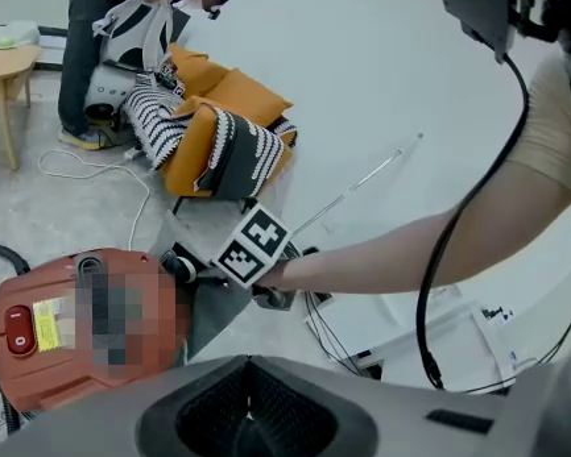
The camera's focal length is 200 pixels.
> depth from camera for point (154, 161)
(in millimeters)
I'd say 759 millimeters.
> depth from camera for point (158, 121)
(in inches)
The camera is 30.2 inches from point (158, 121).
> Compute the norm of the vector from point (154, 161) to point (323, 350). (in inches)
Roughly 51.5 inches.
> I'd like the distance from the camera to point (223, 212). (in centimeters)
125.9 centimeters.
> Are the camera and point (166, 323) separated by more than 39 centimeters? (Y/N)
N.
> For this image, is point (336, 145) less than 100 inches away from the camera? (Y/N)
Y.
